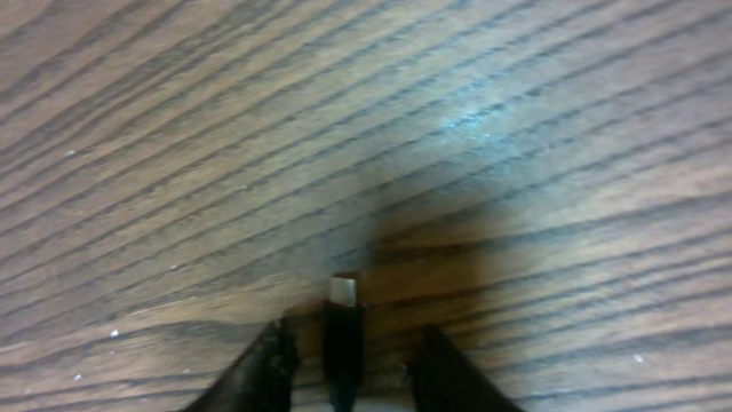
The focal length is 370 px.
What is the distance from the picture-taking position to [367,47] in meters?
0.102

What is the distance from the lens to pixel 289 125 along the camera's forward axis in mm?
105

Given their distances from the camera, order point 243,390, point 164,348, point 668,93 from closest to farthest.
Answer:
point 243,390 < point 668,93 < point 164,348

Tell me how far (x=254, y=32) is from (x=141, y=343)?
0.327 feet

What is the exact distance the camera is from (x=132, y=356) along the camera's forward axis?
0.371ft

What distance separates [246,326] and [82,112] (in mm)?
86

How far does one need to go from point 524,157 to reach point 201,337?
104 millimetres

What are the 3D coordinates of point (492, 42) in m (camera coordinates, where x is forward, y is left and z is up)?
(0.097, -0.034, 0.042)

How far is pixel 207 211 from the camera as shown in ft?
0.359

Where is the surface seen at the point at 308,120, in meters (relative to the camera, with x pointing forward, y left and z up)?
(0.105, 0.015, 0.023)

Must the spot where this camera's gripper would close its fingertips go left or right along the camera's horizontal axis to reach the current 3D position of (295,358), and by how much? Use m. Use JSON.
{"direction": "left", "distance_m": 0.018}

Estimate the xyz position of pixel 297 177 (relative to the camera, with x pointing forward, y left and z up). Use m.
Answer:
(0.105, 0.018, 0.007)

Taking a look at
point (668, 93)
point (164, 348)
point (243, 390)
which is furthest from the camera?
point (164, 348)

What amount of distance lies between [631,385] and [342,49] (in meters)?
0.114

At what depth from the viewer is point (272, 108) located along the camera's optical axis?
0.106 meters

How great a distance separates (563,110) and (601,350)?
0.061 meters

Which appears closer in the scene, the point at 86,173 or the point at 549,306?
the point at 549,306

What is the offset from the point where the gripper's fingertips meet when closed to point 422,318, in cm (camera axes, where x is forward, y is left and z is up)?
(0.4, -1.6, 0.4)

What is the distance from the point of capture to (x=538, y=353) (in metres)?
0.094

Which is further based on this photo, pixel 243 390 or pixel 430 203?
pixel 430 203

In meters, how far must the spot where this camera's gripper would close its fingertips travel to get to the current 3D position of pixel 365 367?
0.012

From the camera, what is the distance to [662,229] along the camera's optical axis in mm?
90

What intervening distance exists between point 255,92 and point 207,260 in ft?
0.168

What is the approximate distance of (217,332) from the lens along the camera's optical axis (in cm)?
10.9

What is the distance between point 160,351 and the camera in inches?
4.39

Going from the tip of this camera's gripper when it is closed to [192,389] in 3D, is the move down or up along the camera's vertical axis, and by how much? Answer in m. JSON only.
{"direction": "down", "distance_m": 0.021}
